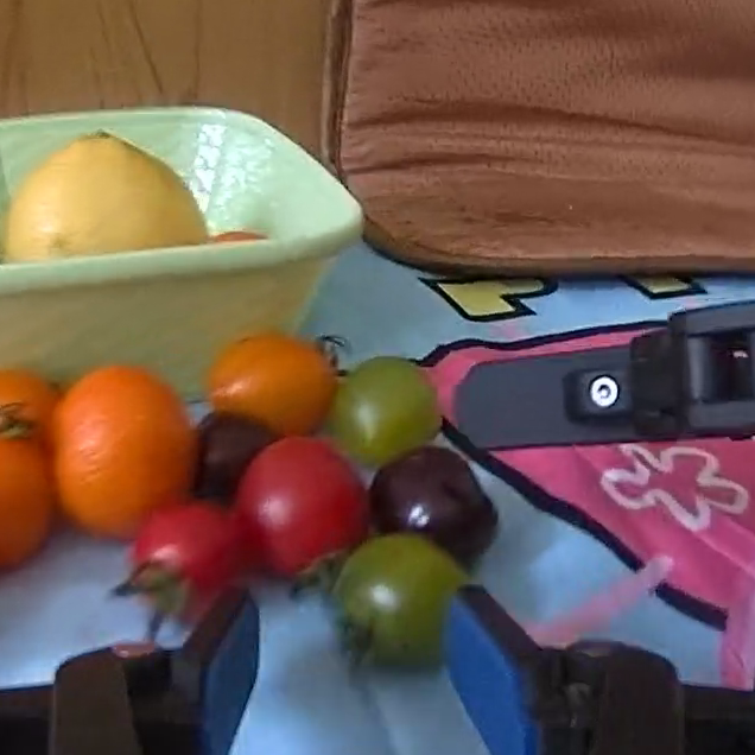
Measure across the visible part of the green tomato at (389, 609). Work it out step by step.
Actual span ~ 2.8 cm
Edges: (370, 664), (416, 534)
Span in the image = sqrt((416 - 370)**2 + (664 - 534)**2) = 138 px
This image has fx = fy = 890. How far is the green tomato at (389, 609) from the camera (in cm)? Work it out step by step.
Depth = focal length * actual span / span in the image = 890 * 2.8 / 138 = 18.1 cm
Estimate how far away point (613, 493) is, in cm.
23.2
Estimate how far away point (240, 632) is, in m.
0.131
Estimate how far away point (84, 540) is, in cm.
19.9
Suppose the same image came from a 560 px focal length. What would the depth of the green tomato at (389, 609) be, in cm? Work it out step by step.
Depth = focal length * actual span / span in the image = 560 * 2.8 / 138 = 11.4 cm
